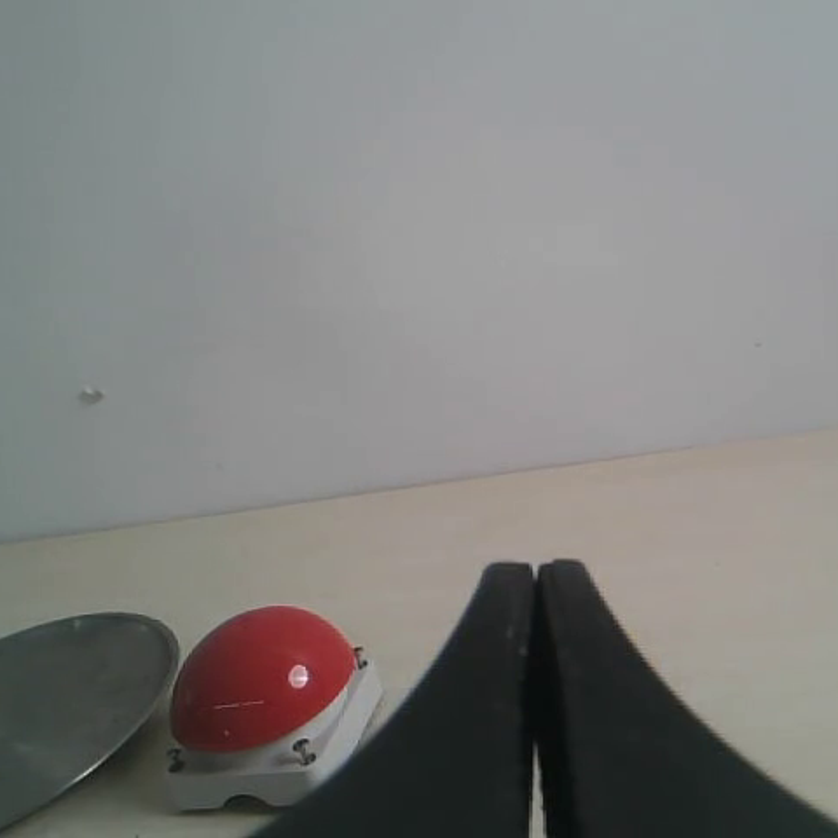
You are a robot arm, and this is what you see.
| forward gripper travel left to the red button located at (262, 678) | 235 millimetres |
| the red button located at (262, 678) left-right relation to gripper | left |
